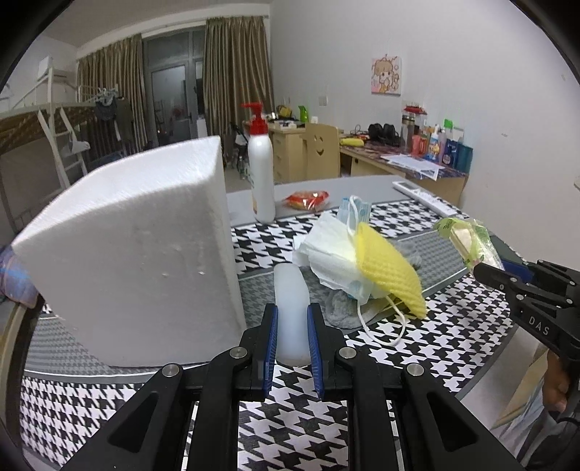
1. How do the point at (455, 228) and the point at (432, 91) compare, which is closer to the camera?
The point at (455, 228)
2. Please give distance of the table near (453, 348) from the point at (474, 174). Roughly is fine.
Roughly 1.14 metres
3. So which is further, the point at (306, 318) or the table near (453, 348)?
The table near (453, 348)
